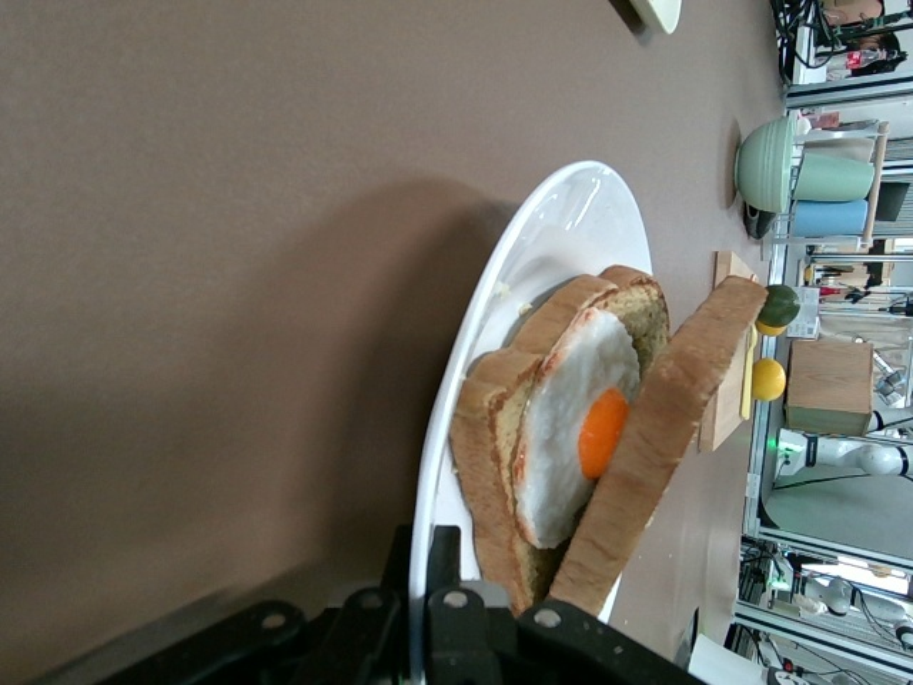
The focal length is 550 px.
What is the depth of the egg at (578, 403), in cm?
19.2
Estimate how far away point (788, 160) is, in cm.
67.4
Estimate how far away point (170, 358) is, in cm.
10.4
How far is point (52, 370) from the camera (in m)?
0.09
